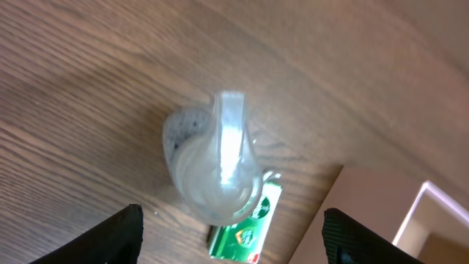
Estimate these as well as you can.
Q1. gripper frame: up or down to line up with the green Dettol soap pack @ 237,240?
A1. down

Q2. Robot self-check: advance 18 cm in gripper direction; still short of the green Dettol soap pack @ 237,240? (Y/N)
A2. N

